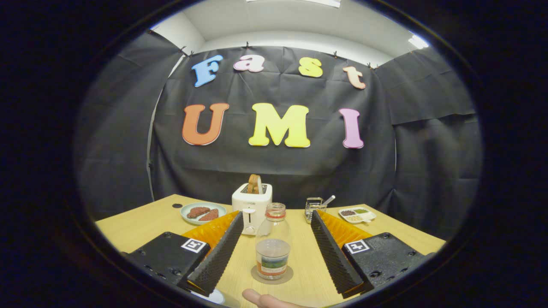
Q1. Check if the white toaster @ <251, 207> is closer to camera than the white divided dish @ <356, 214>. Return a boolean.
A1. True

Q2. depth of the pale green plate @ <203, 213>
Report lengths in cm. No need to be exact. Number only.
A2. 48

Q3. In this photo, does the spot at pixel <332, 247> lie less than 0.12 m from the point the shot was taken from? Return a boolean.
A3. True

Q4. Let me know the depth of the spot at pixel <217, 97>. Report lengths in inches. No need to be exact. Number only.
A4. 31

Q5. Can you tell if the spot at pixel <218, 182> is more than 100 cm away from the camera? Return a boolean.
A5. False

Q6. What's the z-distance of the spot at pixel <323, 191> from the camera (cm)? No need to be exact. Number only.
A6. 76

